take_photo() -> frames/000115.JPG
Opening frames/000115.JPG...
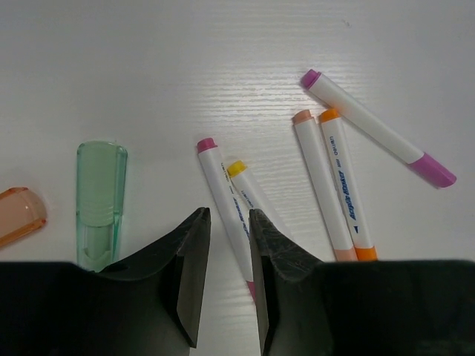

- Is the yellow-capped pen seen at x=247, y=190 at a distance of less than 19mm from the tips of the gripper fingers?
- No
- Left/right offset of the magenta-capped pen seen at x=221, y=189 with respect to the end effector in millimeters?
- 5mm to the left
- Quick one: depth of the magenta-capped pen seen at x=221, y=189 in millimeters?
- 181mm
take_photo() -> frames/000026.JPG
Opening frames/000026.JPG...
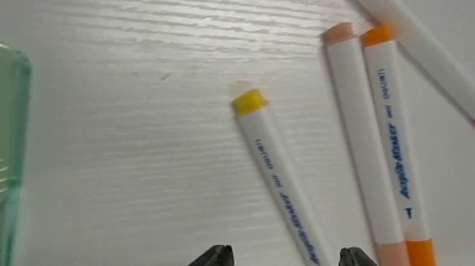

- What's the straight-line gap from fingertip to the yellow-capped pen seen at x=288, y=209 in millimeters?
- 43mm
